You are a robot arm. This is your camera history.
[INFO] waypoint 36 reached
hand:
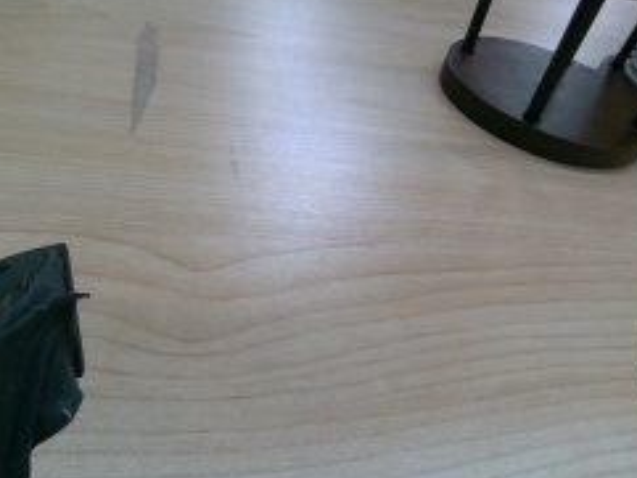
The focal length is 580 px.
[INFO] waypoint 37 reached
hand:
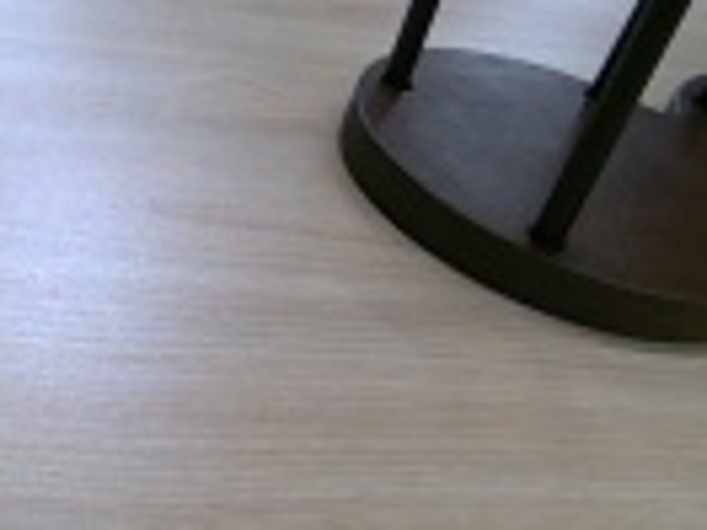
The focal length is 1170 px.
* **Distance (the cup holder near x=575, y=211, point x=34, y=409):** 126 mm
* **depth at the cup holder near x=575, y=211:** 256 mm
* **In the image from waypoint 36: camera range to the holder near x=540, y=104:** 257 mm
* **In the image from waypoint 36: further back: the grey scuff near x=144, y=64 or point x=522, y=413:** the grey scuff near x=144, y=64
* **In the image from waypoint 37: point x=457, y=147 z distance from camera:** 281 mm
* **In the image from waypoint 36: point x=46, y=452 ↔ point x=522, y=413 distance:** 116 mm
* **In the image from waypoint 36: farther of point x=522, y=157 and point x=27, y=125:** point x=522, y=157
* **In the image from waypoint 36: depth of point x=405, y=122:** 256 mm
